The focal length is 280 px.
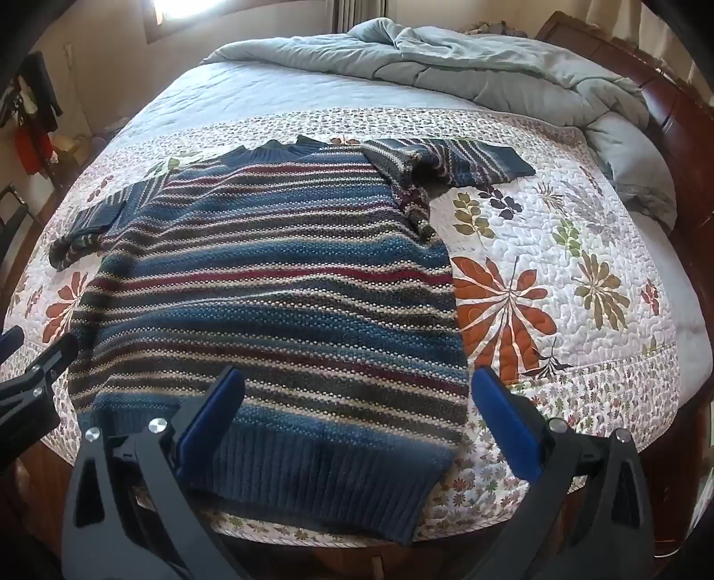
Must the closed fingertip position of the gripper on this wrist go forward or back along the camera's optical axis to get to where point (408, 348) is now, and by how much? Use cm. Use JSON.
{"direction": "forward", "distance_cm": 11.4}

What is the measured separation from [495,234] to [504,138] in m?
0.348

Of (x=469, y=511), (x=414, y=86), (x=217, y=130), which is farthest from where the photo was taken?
(x=414, y=86)

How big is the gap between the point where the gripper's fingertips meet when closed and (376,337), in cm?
11.5

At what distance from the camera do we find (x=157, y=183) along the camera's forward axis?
38.7 cm

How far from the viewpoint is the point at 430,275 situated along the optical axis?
277 millimetres

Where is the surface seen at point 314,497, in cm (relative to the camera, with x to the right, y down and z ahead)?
(-3.6, 17.2, 18.2)

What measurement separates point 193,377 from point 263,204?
0.239 meters

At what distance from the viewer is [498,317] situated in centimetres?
27.3

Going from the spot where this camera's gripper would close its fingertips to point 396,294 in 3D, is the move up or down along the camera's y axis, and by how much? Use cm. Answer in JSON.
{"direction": "up", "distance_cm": 3.5}

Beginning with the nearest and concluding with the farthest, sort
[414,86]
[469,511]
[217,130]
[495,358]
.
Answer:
[469,511] < [495,358] < [217,130] < [414,86]

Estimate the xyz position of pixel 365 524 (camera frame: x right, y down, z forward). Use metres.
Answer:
(0.006, 0.196, 0.170)

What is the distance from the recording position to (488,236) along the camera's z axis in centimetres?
32.9

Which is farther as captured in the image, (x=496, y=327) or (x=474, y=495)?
(x=496, y=327)

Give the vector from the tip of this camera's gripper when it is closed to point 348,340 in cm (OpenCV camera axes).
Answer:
(-1.0, 0.5, 10.7)

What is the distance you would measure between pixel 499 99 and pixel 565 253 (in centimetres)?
53.7

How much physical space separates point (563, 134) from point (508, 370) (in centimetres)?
68.6

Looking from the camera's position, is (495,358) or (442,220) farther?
(442,220)

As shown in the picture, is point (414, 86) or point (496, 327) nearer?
point (496, 327)

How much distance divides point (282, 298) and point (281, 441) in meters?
0.130

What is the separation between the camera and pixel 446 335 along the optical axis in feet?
0.812

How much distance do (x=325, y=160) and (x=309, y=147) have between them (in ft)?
0.185

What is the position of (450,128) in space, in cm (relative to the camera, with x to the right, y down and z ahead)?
(20.0, -35.7, 49.4)

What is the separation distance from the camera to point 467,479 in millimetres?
196

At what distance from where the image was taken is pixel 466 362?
0.233 m

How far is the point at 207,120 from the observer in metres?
0.579

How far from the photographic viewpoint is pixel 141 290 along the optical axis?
0.872 feet
